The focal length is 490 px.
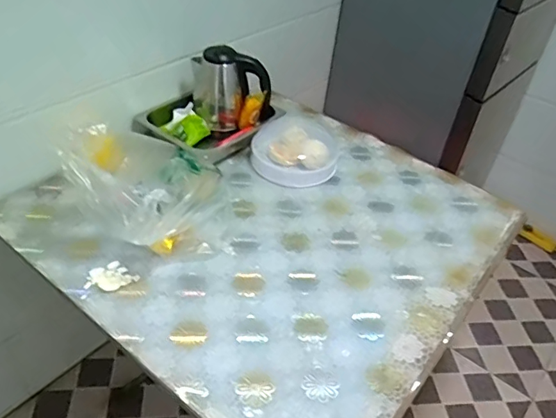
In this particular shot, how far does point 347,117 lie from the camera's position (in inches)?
88.03

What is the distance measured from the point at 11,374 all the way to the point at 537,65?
7.822ft

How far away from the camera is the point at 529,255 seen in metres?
2.311

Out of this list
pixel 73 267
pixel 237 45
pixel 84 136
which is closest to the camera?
pixel 84 136

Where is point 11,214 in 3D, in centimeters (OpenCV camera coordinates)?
(-57.3, 1.2, 106.3)

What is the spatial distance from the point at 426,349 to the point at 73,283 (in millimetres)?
675

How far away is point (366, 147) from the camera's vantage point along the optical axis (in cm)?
139.1

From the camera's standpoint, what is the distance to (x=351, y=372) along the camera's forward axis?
0.851 m

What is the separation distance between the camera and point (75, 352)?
1.605 metres

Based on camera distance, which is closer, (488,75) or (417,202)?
(417,202)

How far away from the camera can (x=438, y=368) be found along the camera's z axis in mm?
1741

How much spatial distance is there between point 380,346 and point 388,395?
9.4 centimetres

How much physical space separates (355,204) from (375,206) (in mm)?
48

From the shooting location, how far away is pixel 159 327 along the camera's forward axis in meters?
0.887

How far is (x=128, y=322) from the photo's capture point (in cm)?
89.1

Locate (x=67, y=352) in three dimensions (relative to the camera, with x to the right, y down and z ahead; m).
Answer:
(-0.679, 0.464, 1.598)

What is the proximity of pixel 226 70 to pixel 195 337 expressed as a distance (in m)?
0.733

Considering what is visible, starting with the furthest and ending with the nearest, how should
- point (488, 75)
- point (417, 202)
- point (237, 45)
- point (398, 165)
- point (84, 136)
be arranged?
1. point (237, 45)
2. point (488, 75)
3. point (398, 165)
4. point (417, 202)
5. point (84, 136)

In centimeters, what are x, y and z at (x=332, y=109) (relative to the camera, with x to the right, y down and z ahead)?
(24.9, -45.7, 227.2)

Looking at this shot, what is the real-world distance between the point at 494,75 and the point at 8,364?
1.748 meters

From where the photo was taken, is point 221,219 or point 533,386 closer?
point 221,219

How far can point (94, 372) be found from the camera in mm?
1596
